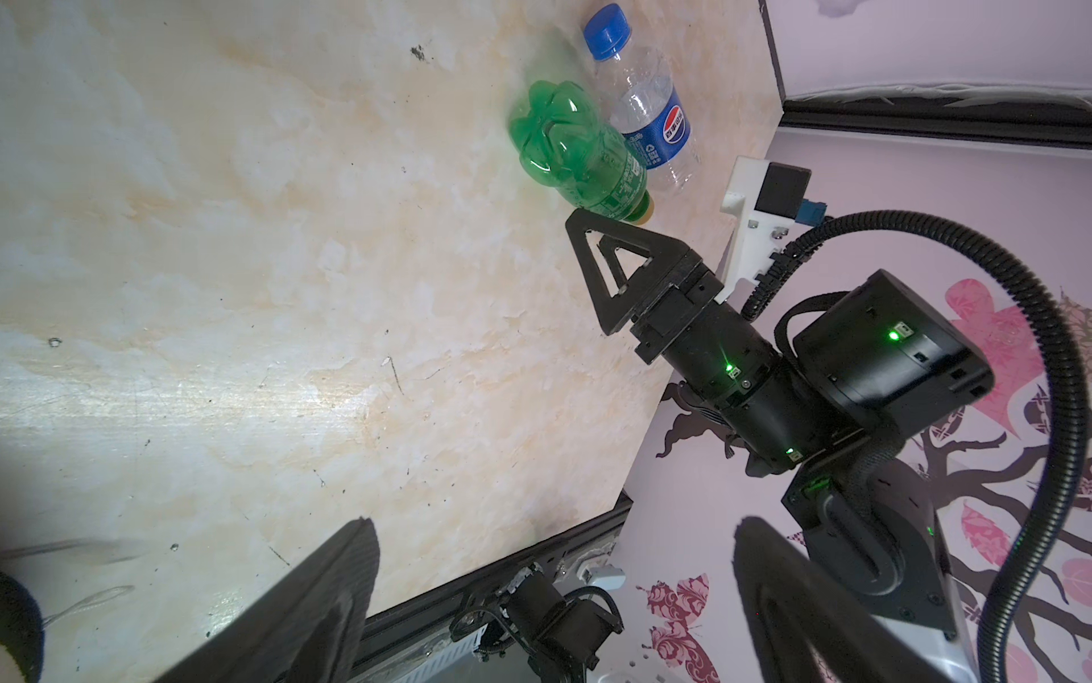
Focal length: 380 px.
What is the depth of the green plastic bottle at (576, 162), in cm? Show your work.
Real span ≈ 6.1 cm
Edge pixels: (549, 185), (616, 130)
Apparent span = √((616 − 549)² + (185 − 130)²) = 87 px
Distance = focal length × real span / apparent span = 380 × 6.1 / 87 = 26.6 cm
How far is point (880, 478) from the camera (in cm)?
22.1
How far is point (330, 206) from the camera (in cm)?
21.1
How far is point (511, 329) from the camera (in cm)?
34.7
